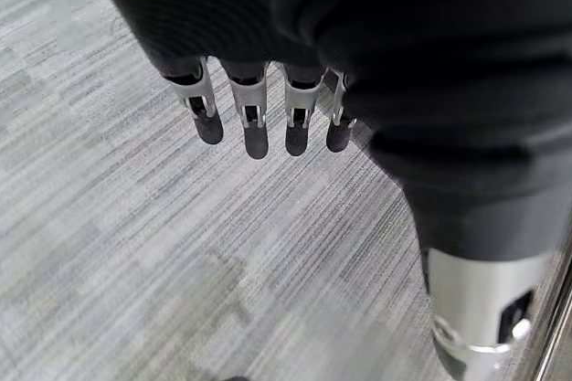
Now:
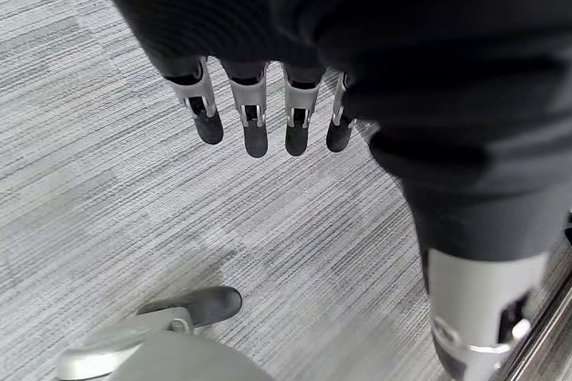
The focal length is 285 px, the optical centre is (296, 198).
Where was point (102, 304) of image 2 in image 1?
[110, 366]
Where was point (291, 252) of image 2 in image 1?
[295, 268]
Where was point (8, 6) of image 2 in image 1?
out of view
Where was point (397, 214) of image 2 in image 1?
[396, 205]
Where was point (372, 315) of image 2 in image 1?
[391, 315]
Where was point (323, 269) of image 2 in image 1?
[331, 279]
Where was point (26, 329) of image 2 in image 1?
out of view
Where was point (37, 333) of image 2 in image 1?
out of view
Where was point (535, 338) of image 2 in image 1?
[561, 302]
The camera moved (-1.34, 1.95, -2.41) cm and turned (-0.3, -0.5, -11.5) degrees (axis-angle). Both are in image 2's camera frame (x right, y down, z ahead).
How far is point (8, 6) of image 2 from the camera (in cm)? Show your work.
Match in image 1: out of view, so can't triangulate
Depth ≈ 52.1 cm
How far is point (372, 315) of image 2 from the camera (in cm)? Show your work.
Match in image 1: (391, 315)
Lens distortion: small
Without the rotation = (391, 315) rotated by (0.3, 0.5, 11.5) degrees = (368, 330)
Shift in y = 330 − 315 = 15 px
Pixels from centre = 330 − 198 = 132 px
Depth = (focal length × move down − pixels from centre × move ahead) ÷ shift = (285 × 1.95 − 132 × (-2.41)) ÷ 15 = (555.75 − (-318.12)) ÷ 15 = 873.87 ÷ 15 = 58.3 cm
